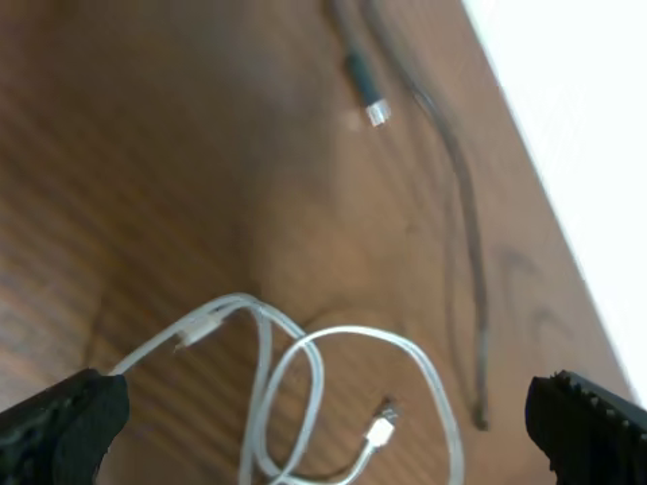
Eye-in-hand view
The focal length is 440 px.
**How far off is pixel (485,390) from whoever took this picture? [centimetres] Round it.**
37

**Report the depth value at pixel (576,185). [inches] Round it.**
16

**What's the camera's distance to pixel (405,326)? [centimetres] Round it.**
30

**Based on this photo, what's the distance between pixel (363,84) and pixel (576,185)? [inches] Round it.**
10

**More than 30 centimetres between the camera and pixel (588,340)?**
yes

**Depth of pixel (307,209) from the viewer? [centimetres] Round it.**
25

